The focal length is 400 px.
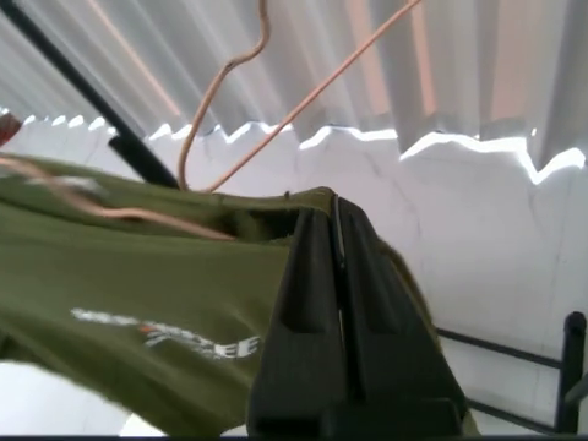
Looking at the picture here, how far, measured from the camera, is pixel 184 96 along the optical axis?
1.679 metres

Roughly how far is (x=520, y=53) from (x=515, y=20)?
94mm

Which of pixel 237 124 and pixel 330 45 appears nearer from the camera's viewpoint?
pixel 330 45

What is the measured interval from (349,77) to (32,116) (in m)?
2.422

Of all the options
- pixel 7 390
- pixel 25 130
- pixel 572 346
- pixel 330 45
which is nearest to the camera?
pixel 572 346

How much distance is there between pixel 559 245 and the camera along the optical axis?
3.319ft

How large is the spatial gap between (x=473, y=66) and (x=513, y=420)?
87.7 cm

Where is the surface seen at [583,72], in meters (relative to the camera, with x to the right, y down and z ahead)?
(0.675, -0.344, 0.908)

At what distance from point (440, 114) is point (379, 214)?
0.384 metres

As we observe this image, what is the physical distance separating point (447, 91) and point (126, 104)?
1482 mm

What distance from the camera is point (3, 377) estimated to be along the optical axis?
1441 mm

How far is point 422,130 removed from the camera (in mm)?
1324

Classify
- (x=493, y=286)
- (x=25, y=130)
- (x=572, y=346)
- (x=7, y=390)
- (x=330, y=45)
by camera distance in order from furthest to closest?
(x=25, y=130), (x=7, y=390), (x=330, y=45), (x=493, y=286), (x=572, y=346)

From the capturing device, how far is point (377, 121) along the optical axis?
4.604ft

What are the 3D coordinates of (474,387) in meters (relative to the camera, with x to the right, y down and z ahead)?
(0.421, 0.389, 0.913)

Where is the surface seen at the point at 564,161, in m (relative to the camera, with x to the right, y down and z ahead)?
(0.775, -0.170, 1.120)

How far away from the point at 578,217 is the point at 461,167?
1.155ft

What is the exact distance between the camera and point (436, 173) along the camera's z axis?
1.277 meters

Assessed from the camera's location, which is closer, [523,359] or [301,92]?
[523,359]

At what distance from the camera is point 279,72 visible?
1.357m

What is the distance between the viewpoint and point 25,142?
2502 mm

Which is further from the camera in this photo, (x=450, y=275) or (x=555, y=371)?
(x=450, y=275)

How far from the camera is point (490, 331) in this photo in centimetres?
96.1
